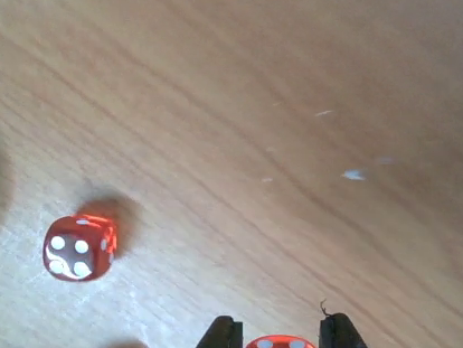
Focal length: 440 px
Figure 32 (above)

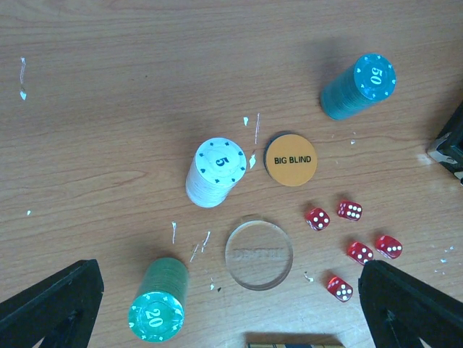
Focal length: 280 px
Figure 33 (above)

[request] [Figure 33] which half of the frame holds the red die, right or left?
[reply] right
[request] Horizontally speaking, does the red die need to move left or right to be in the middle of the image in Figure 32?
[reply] right
